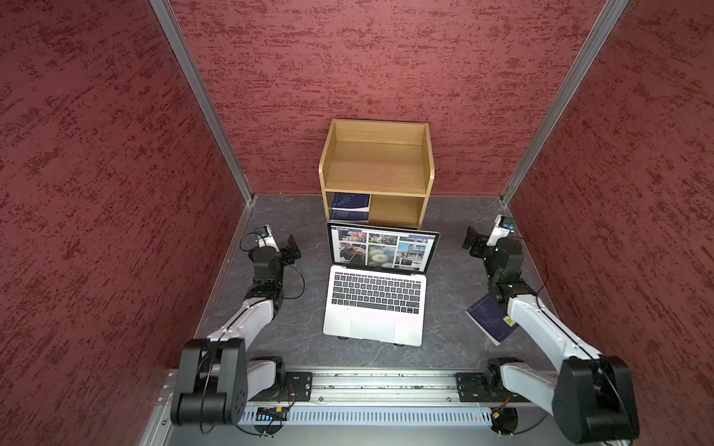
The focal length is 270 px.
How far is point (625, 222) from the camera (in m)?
0.704
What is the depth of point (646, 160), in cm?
64.7
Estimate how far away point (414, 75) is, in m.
0.856
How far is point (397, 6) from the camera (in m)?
0.715
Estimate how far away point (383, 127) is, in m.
0.910
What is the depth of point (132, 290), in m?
0.649
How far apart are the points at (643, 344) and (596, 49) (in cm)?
80.5
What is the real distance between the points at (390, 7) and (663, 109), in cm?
69.4
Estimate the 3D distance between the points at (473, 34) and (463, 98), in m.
0.189
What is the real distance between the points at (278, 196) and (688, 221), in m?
1.276
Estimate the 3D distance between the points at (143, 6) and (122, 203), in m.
0.505
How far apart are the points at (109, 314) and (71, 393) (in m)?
0.146
